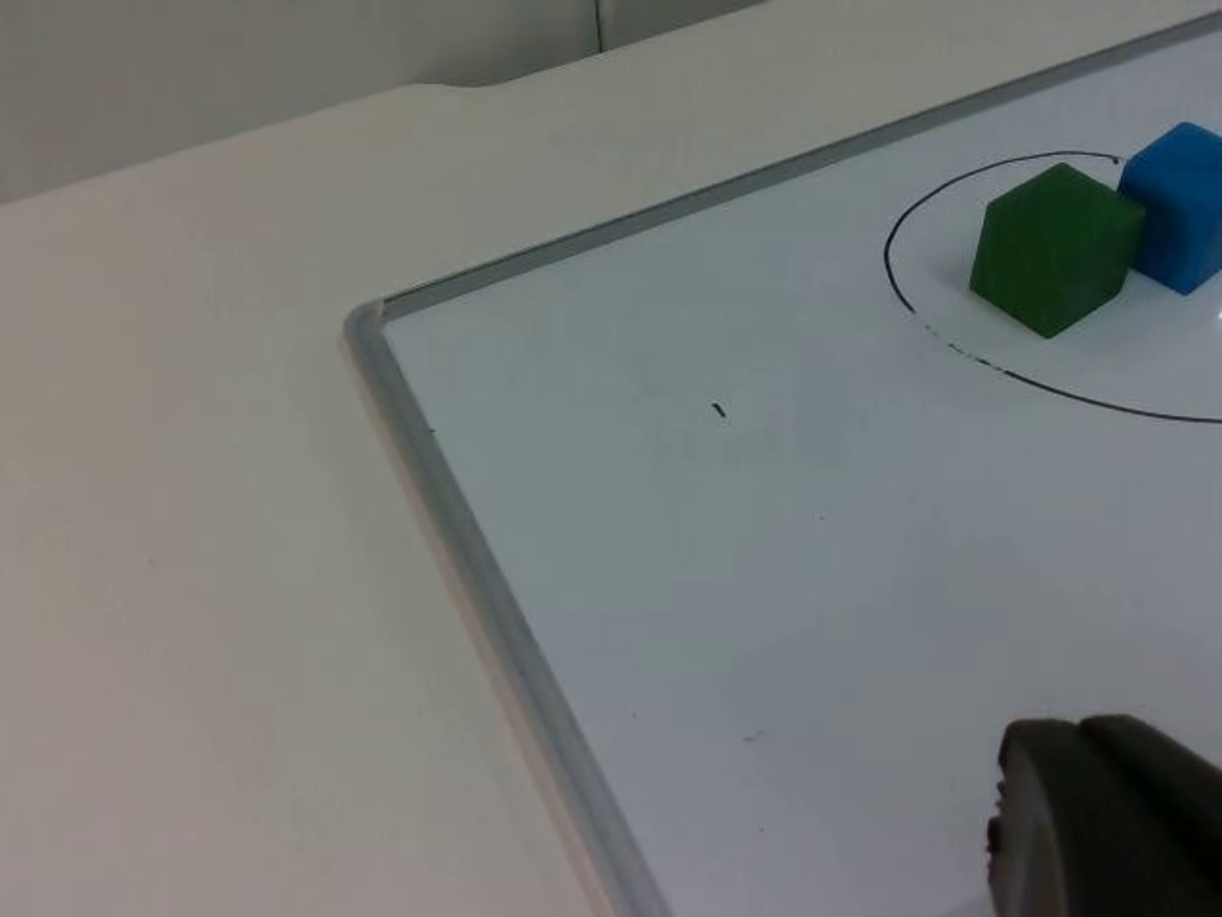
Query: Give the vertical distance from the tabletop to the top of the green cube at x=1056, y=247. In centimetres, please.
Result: 5.4
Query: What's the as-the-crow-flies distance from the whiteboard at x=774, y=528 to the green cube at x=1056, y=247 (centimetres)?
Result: 17.9
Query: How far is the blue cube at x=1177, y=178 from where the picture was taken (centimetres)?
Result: 53.1
